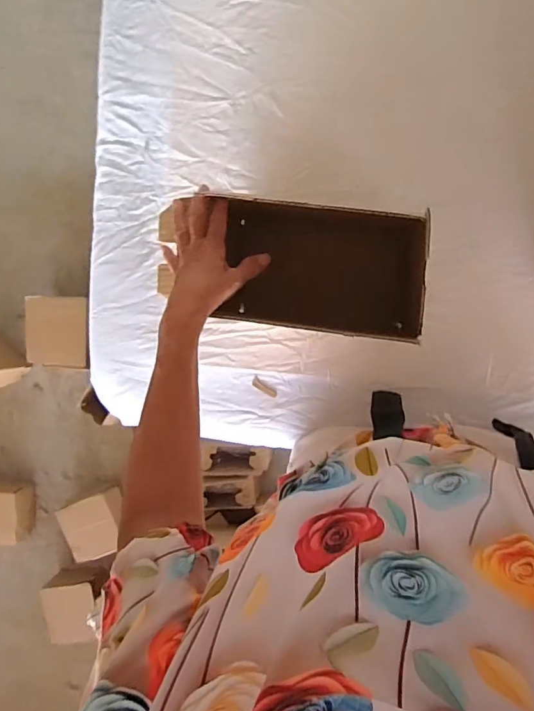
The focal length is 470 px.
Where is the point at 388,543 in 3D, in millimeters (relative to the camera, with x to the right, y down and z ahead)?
(66, 102, 253)

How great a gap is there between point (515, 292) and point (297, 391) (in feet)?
1.062

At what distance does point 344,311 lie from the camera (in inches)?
26.28

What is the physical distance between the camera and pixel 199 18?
2.208 feet

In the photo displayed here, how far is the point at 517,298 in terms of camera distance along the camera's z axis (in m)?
0.630

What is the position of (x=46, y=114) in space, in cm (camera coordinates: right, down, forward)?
(-69.2, -75.7, 148.0)

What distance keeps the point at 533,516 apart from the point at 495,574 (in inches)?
1.78

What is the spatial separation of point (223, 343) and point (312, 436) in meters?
0.187

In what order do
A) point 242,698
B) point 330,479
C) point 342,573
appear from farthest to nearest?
point 330,479, point 342,573, point 242,698

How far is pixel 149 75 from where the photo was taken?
69.4 centimetres

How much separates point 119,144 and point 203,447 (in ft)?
2.544

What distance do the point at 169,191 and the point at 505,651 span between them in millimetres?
670

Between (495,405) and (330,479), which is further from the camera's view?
(495,405)

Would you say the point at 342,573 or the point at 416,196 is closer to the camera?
the point at 342,573

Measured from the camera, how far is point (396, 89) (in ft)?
2.059

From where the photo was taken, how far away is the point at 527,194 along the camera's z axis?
1.995 feet

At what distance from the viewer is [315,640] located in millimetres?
217

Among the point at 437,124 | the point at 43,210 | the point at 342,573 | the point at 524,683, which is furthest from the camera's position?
the point at 43,210

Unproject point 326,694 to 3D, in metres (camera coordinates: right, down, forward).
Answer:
(0.023, 0.134, 0.184)

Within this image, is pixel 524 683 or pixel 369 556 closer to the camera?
pixel 524 683

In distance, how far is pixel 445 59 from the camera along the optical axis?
0.603 meters

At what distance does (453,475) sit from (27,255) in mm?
1473

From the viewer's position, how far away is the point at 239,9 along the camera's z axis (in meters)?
0.660
